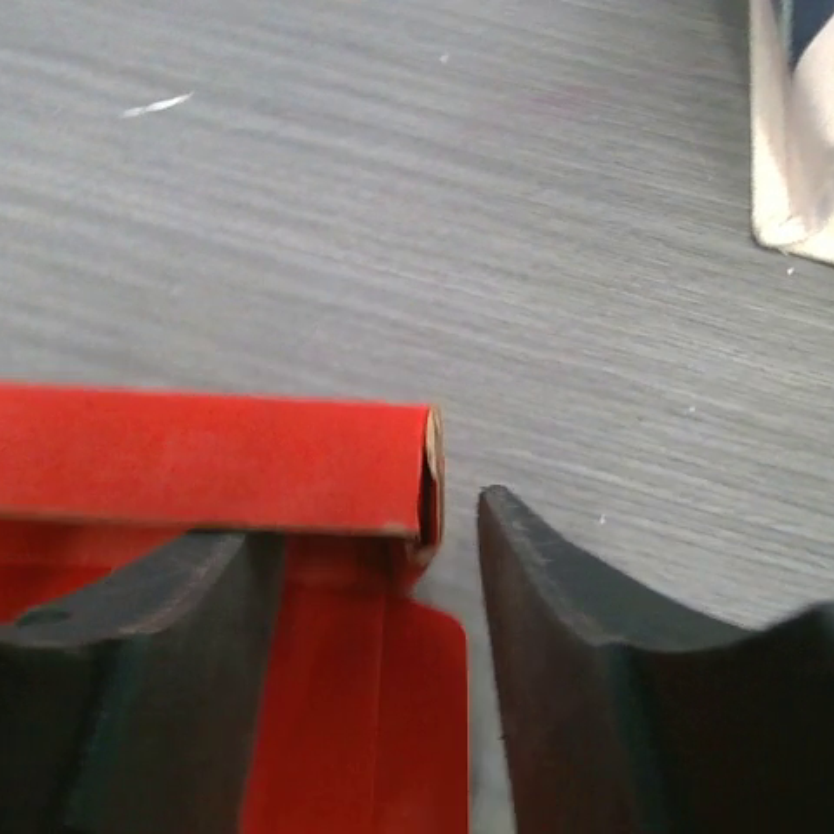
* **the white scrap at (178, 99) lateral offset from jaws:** left: 77 millimeters
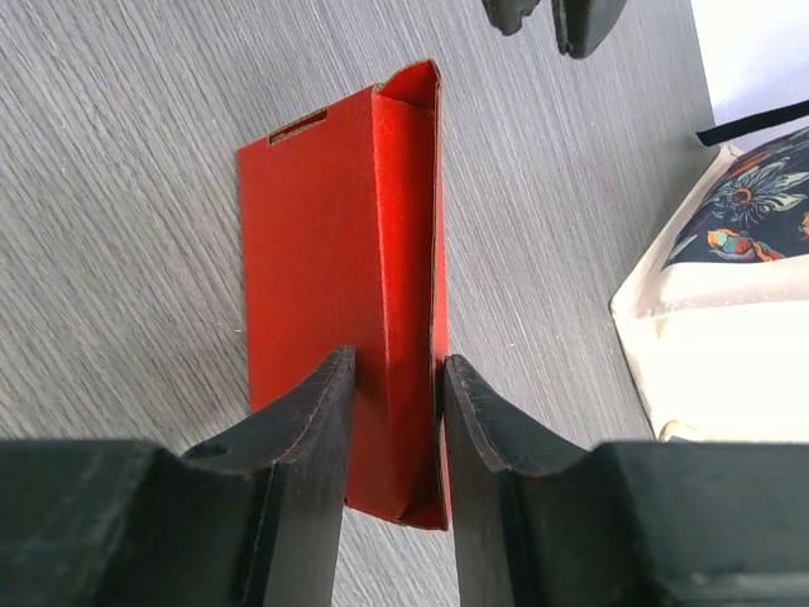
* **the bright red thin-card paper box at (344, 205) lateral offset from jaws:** left: 16 millimeters
